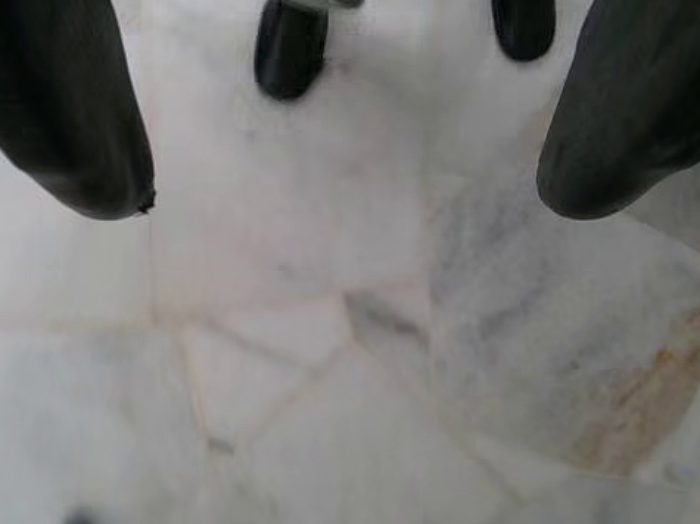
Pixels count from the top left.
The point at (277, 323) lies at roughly 667 millimeters from the camera.
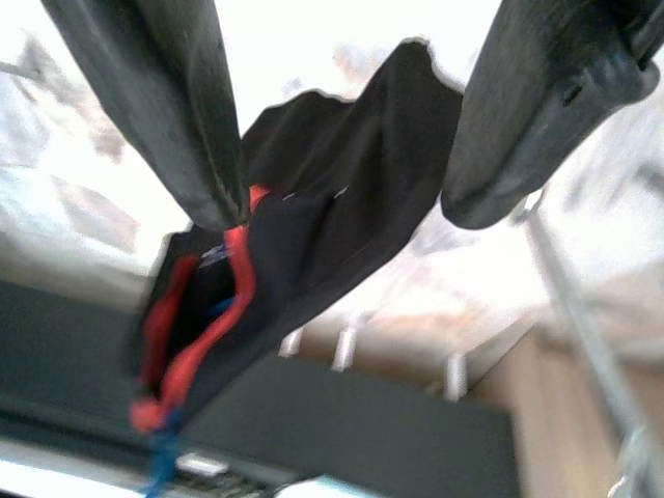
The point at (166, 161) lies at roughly 69 millimeters from the camera.
